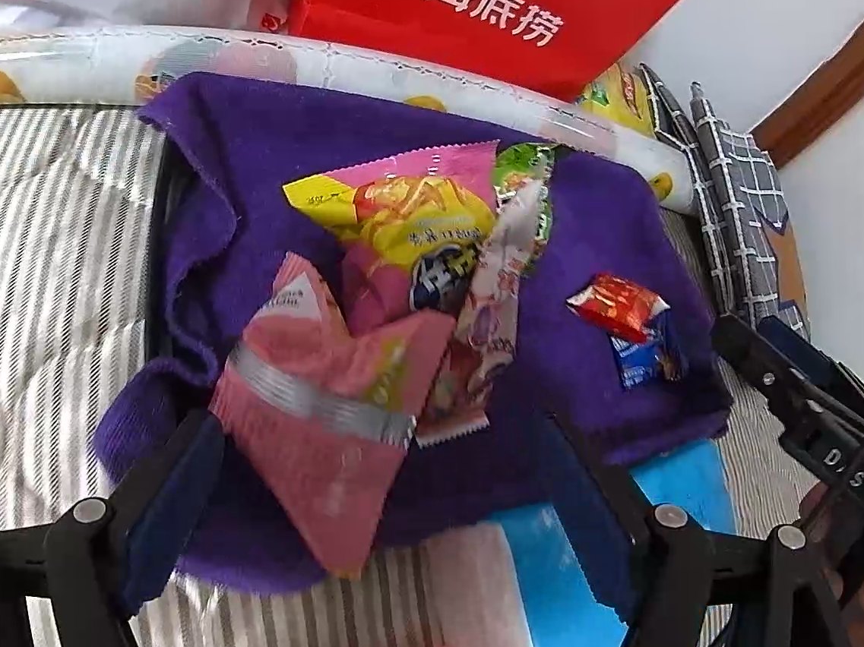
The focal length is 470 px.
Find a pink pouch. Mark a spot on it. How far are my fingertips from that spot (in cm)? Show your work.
Where the fingertips would meet: pixel (380, 414), depth ≈ 13.1 cm
Pink pouch: pixel (318, 405), depth ≈ 12.0 cm
Forward = object depth − fingertip depth = 12.0 − 13.1 = -1.1 cm
Right of the fingertips ≈ -1.6 cm
Down from the fingertips ≈ -0.5 cm
Total distance = √(forward² + right² + down²) = √((-1.1)² + (-1.6)² + (-0.5)²) = 2.0 cm
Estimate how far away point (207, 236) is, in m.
0.18
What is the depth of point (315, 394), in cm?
12.0
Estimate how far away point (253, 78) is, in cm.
21.0
